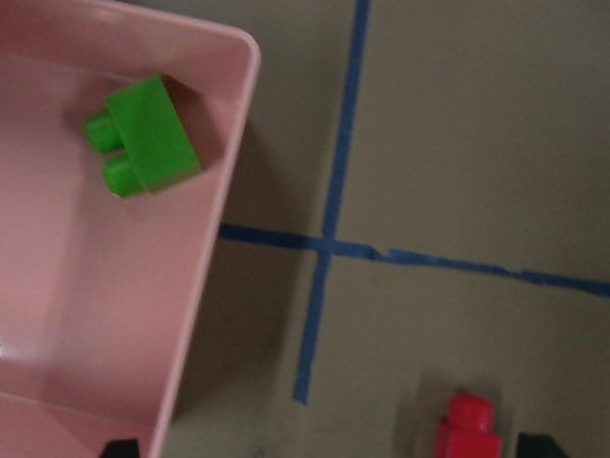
What's the length of the vector from the red block at x=466, y=445 to the spot at pixel x=596, y=400?
Just about 9.7 cm.
I need to know if the red block at x=466, y=445 is closer than 20 cm to the camera. Yes or no?
no
How far is the spot at pixel x=596, y=400 from me, looking through this camera?
Close to 40.7 cm.
please estimate depth for the spot at pixel x=545, y=285
41.1 cm.
